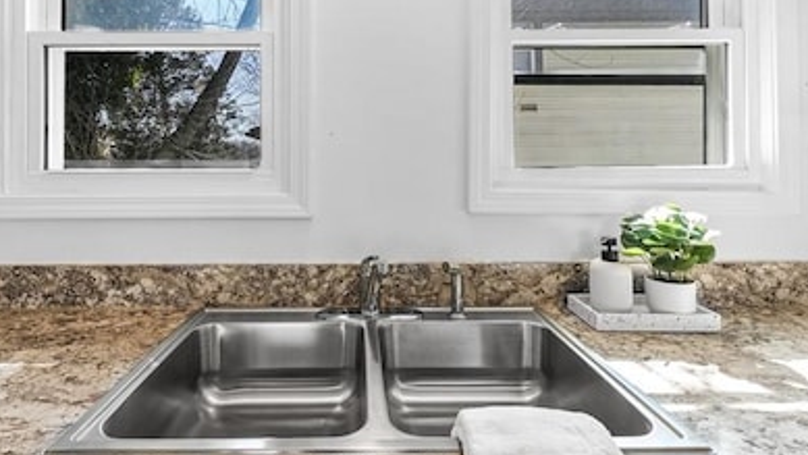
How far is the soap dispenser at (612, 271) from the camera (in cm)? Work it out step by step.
Edge pixels: (610, 236), (609, 312)
Real span ~ 16.7 cm
Span in the image = sqrt((610 - 609)**2 + (312 - 236)**2) = 76 px
Focal length ~ 640 px
Depth = focal length * real span / span in the image = 640 * 16.7 / 76 = 140.6 cm
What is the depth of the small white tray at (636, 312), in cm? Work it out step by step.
Edge pixels: (569, 311), (720, 315)
Real span ~ 32.3 cm
Span in the image = sqrt((720 - 569)**2 + (315 - 311)**2) = 151 px
Depth = focal length * real span / span in the image = 640 * 32.3 / 151 = 136.9 cm
